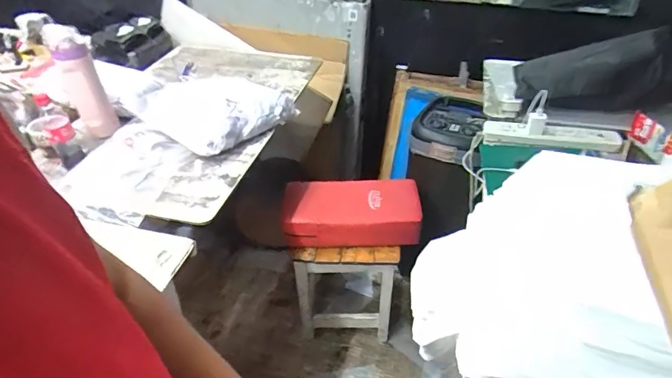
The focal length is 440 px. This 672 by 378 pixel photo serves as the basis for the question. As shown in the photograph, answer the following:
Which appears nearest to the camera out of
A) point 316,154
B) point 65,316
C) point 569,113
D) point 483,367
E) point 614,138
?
point 65,316

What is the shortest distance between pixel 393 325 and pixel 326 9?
48.51 inches

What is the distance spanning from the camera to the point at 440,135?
134.4 cm

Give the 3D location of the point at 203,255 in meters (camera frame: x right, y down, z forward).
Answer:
(-0.497, 0.252, 1.652)

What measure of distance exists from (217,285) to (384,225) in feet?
2.440

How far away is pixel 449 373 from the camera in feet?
4.619

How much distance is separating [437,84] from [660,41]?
79.9 centimetres

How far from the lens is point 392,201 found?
4.172 feet

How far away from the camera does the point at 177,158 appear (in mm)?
1066

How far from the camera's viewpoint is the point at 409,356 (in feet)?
5.043

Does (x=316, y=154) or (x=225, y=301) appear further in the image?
(x=316, y=154)

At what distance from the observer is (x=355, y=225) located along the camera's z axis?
1230mm

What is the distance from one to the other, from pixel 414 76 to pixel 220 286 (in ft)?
3.741

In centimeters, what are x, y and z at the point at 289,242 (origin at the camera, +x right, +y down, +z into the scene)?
(-13.6, 16.1, 129.7)

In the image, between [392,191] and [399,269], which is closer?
[392,191]

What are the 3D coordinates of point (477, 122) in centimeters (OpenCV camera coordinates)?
(43.5, -20.1, 133.2)

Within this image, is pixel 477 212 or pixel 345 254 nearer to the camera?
pixel 477 212

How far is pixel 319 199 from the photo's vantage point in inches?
51.85

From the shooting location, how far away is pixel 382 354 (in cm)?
147.5

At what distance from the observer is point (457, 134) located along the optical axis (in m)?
1.355

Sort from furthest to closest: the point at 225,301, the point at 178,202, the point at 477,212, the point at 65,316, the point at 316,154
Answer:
the point at 316,154
the point at 225,301
the point at 178,202
the point at 477,212
the point at 65,316

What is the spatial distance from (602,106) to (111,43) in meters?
1.561

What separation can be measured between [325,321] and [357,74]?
97.1 cm
